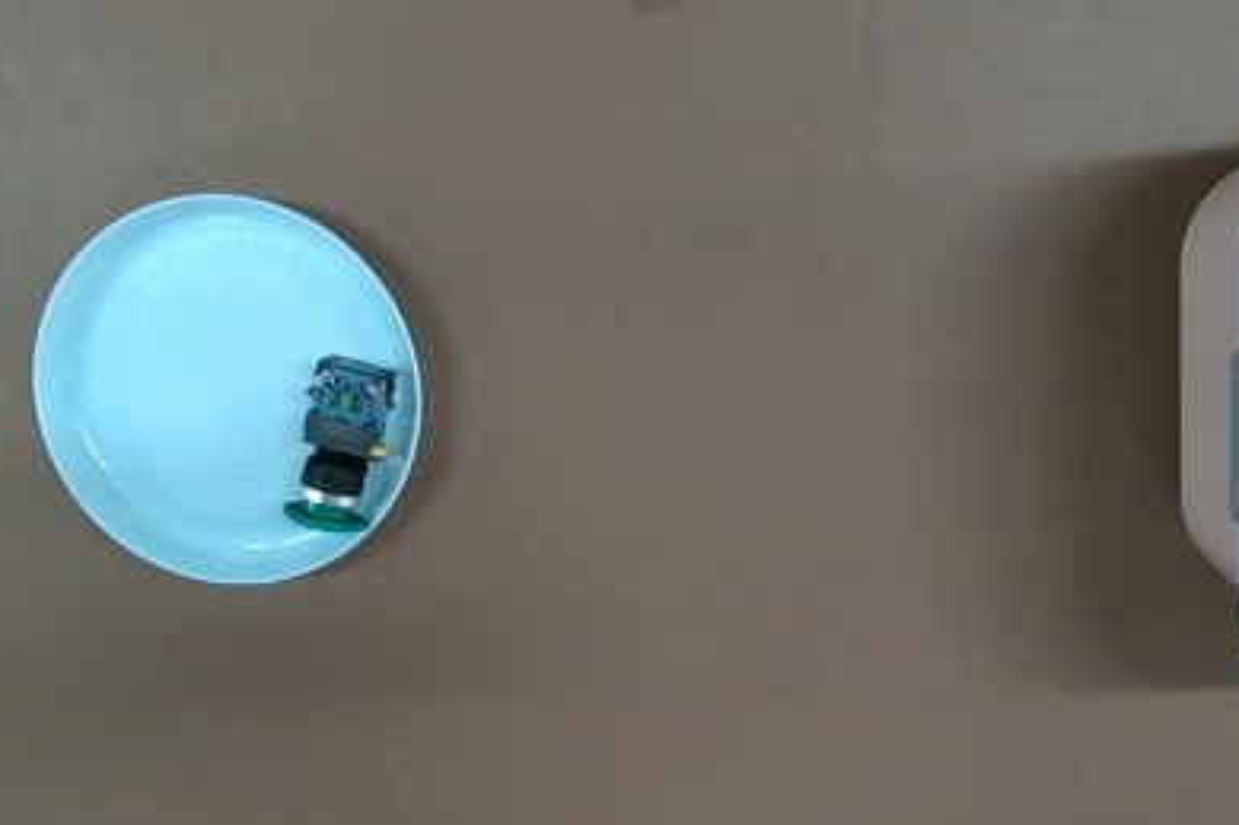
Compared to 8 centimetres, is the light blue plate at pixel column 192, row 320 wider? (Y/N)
Y

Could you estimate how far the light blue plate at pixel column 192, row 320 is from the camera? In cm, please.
roughly 58.6 centimetres

